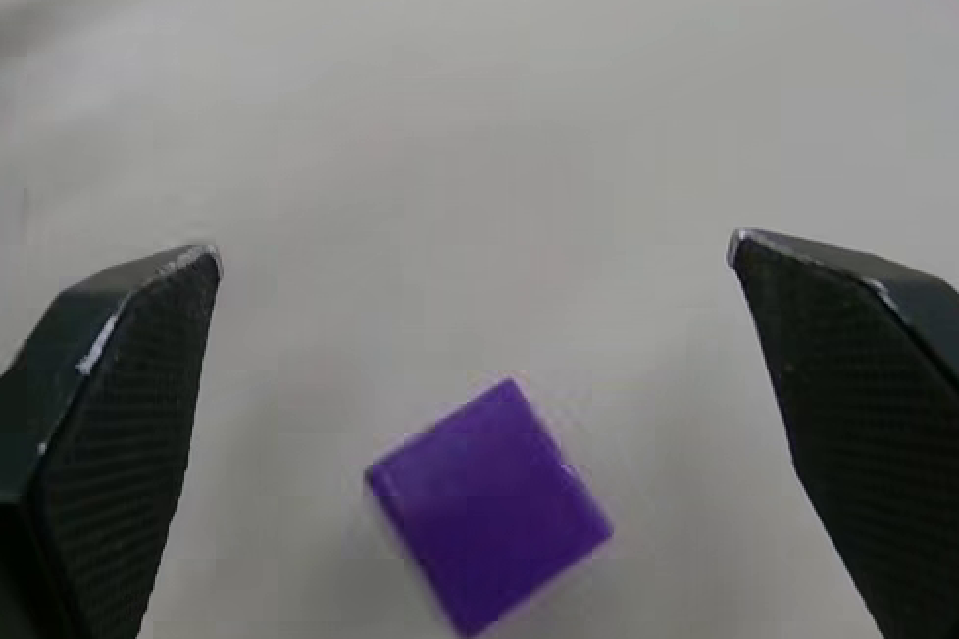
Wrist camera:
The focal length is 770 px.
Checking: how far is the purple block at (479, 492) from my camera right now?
approximately 10.3 centimeters

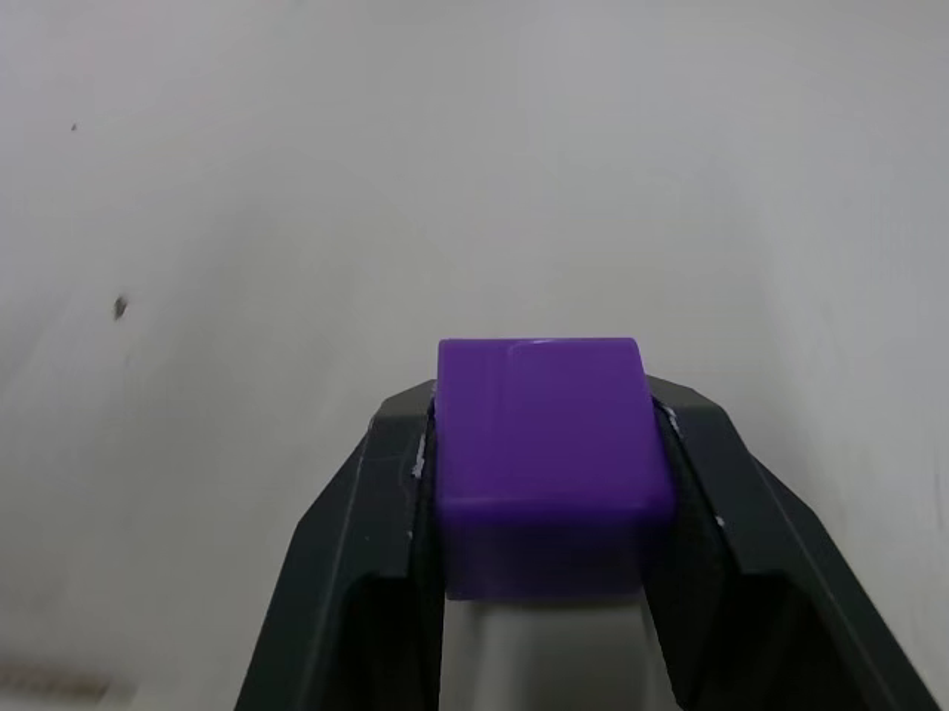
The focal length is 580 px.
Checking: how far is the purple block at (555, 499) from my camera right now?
approximately 6.7 centimeters

